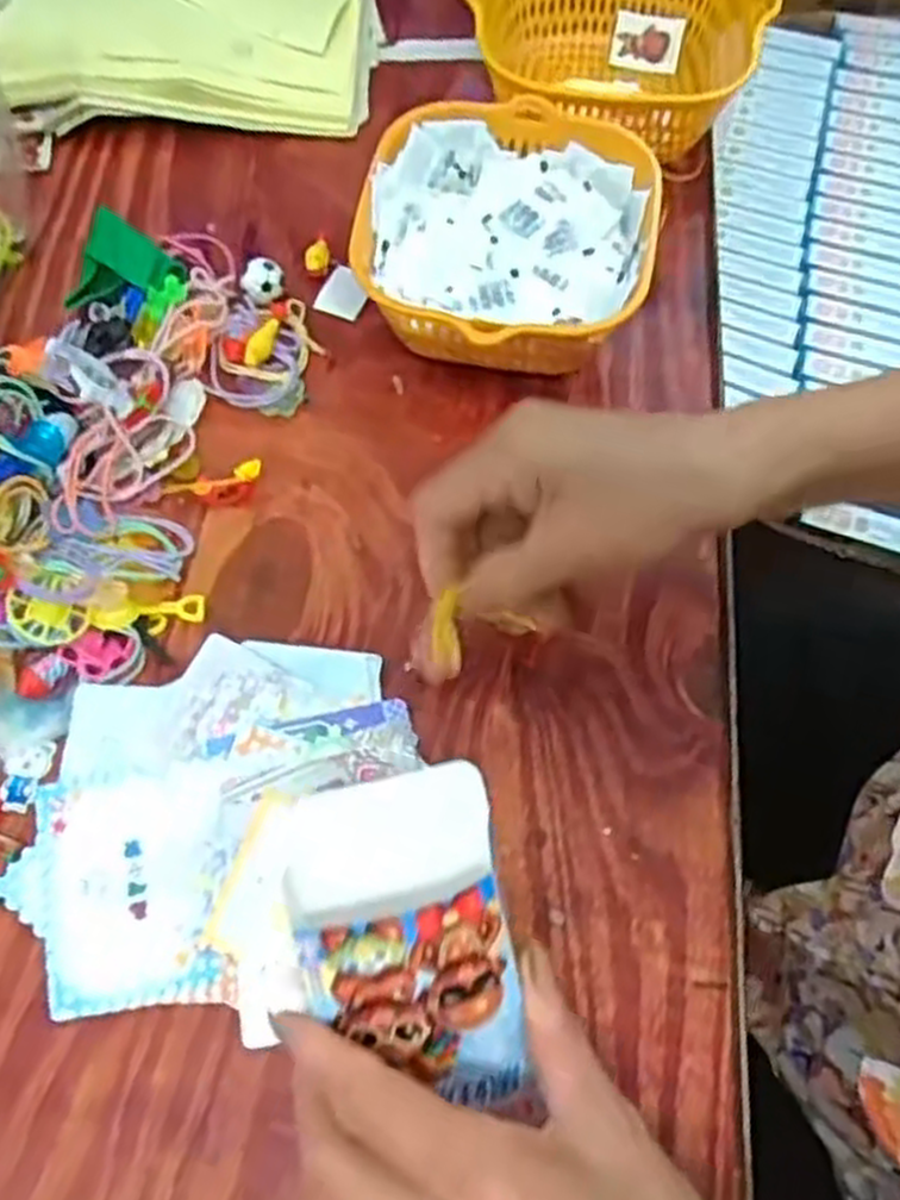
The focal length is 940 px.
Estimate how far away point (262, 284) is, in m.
0.47
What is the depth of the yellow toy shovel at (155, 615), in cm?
41.1
